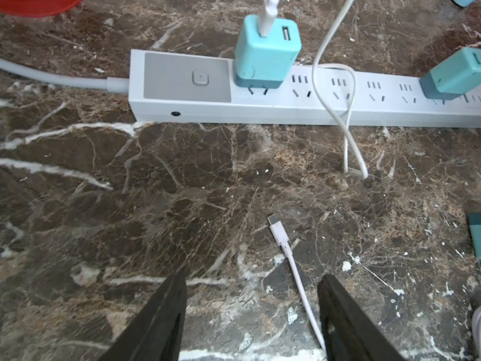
the teal charger at (x=468, y=68) or the power strip nearest fingertips:
The power strip.
